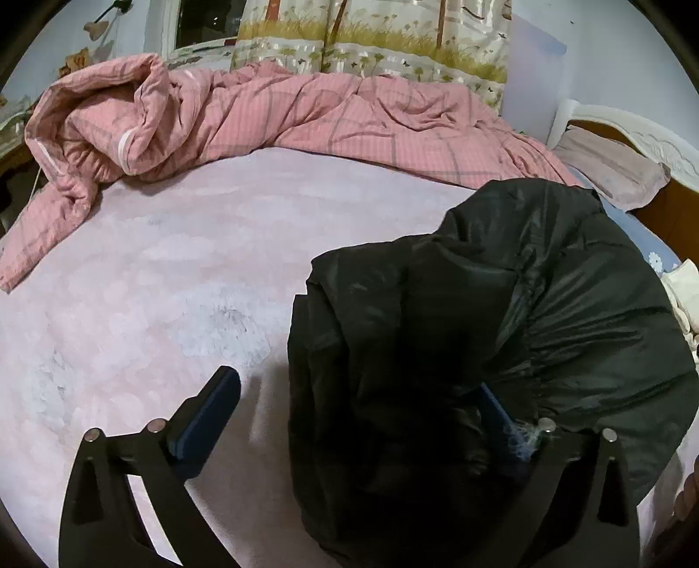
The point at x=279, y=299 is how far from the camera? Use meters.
roughly 0.192 m

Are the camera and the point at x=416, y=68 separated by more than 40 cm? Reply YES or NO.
YES

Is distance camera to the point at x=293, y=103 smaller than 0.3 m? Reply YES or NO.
NO

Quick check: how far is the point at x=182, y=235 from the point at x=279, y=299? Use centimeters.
roughly 14.6 cm

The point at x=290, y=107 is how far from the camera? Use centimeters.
roughly 44.5 cm

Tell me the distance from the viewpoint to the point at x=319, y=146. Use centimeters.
roughly 44.8 cm

